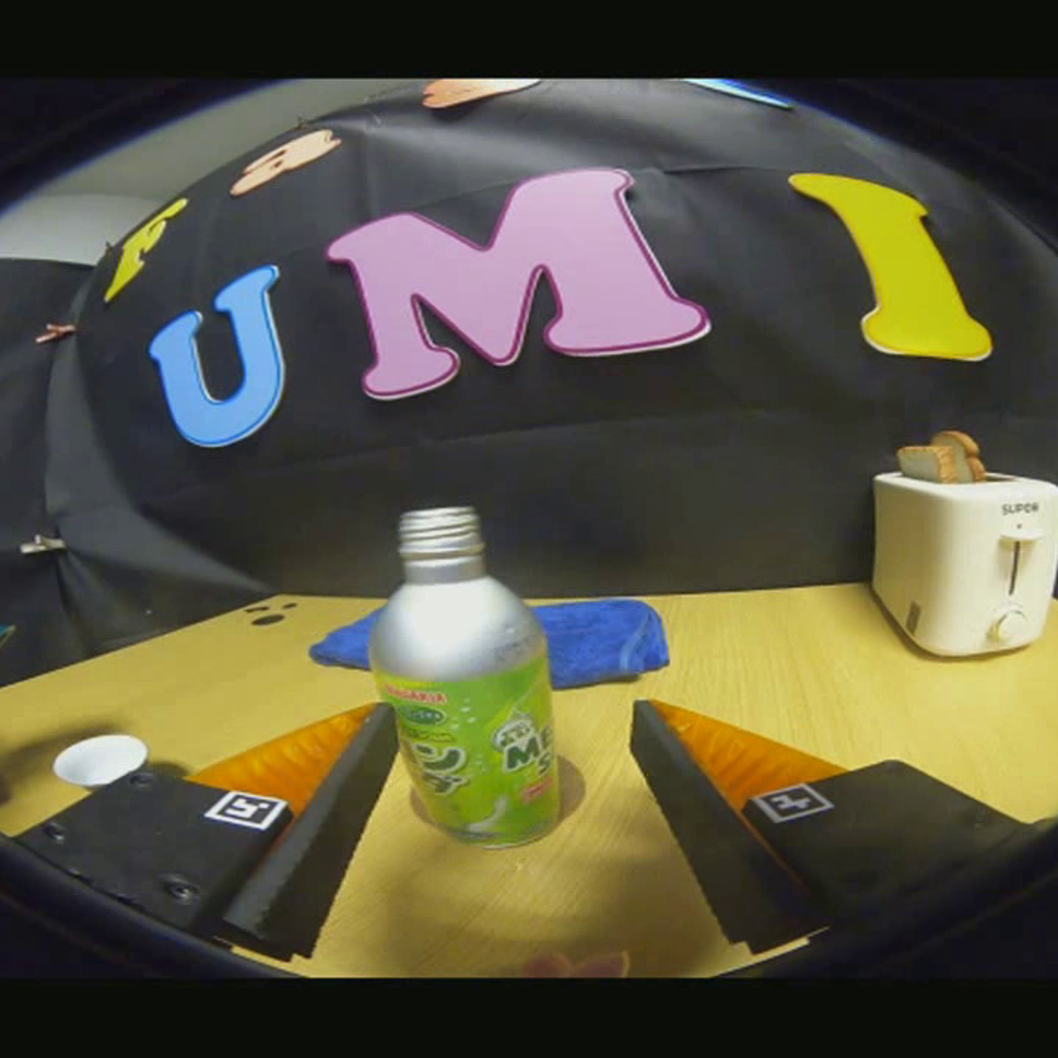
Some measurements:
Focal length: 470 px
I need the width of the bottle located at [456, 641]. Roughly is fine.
6 cm
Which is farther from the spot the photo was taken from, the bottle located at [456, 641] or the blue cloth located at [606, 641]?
The blue cloth
